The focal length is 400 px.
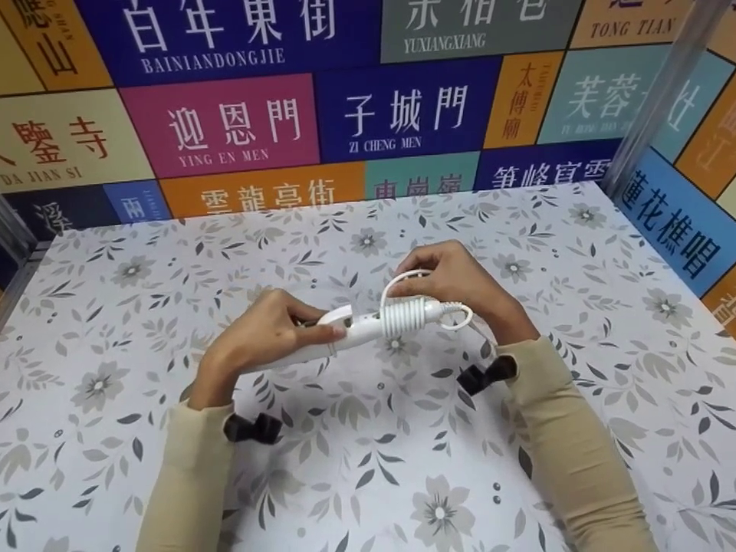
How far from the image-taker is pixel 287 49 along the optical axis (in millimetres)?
617

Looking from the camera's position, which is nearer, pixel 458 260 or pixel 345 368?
pixel 458 260

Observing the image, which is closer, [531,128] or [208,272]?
[208,272]

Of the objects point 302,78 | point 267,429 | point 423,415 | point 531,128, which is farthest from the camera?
point 531,128

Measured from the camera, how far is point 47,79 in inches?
23.45

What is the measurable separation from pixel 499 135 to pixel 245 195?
1.649ft

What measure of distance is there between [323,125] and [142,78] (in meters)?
0.294

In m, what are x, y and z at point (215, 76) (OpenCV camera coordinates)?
(-0.241, -0.314, 0.629)

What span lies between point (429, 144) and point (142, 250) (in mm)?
578

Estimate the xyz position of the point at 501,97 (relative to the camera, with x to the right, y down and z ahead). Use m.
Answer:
(0.234, -0.313, 0.732)

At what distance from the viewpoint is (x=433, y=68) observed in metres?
0.680

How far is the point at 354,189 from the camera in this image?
2.696 ft

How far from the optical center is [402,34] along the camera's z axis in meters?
0.629

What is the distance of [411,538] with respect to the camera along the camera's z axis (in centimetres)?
43.1

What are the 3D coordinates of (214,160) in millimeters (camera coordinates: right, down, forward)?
(-285, -213, 735)

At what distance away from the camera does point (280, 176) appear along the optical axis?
0.780m

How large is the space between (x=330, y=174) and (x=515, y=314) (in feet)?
1.611

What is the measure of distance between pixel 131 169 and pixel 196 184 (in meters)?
0.114

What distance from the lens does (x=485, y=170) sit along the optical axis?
2.754 ft

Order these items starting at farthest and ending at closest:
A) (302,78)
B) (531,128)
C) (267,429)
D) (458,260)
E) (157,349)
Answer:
(531,128), (302,78), (157,349), (458,260), (267,429)

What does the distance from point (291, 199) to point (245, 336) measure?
0.481m

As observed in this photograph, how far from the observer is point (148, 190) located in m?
0.758

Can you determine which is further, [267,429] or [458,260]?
[458,260]
